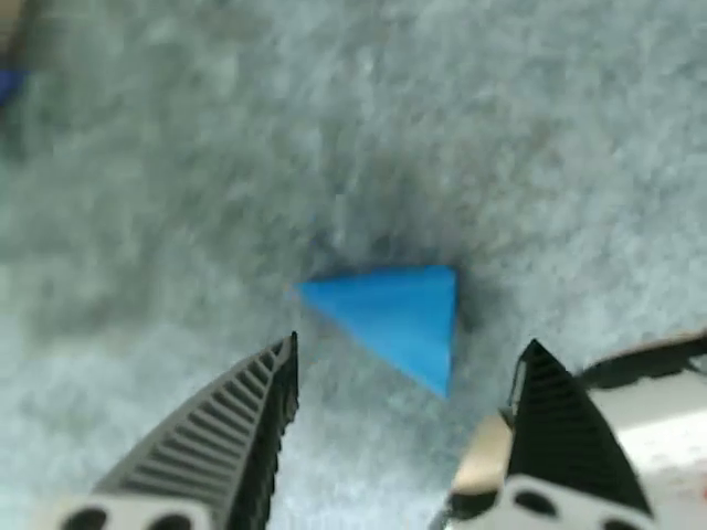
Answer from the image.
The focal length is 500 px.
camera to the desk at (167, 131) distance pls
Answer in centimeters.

~9.5 centimeters

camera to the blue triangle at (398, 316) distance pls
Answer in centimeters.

~11.7 centimeters

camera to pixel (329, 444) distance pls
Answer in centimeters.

~14.4 centimeters

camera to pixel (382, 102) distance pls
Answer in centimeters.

~9.8 centimeters

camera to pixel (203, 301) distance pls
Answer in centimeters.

~11.5 centimeters

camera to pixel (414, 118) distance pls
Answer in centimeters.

~10.1 centimeters

